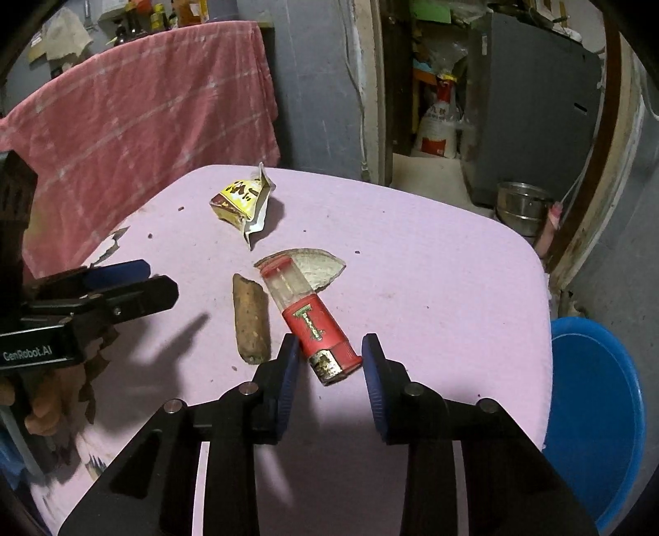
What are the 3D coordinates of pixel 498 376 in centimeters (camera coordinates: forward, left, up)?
(10.3, -9.1, -5.3)

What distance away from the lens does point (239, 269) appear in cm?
17.5

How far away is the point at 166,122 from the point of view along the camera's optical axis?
0.290 meters

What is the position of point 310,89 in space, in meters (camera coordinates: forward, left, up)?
(0.521, 0.040, 0.474)

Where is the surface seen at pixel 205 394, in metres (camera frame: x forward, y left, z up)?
(0.114, 0.065, -0.065)

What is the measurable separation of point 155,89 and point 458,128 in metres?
1.470

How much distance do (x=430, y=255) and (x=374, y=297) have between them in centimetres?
5.3

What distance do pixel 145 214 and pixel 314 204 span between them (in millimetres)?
221

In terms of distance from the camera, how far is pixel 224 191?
0.686 ft

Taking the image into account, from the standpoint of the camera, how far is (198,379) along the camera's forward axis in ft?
0.395

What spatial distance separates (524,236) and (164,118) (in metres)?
1.039

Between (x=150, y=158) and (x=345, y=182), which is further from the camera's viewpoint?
(x=150, y=158)

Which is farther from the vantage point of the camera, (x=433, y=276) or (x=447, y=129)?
(x=447, y=129)

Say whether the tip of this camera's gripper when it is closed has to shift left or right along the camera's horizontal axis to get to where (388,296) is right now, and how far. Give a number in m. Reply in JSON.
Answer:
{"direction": "right", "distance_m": 0.035}

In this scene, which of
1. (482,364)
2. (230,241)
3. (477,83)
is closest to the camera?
(482,364)

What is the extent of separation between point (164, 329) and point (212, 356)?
48 mm

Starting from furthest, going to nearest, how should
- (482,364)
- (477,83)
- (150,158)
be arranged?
(477,83) → (150,158) → (482,364)

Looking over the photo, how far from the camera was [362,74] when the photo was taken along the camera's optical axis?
0.455 metres

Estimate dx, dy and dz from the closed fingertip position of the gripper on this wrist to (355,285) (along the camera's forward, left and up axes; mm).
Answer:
(26, -17, 30)

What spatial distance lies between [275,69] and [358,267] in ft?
2.121

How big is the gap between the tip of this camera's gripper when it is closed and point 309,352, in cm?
1.2

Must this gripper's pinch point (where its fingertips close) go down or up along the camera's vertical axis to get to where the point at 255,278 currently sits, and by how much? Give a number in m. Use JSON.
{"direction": "up", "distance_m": 0.034}

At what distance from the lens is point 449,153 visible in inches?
49.19

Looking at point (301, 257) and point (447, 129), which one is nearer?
point (301, 257)

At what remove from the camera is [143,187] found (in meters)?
0.297

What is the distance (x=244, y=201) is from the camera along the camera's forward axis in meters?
0.201

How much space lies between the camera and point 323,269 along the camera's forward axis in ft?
0.543
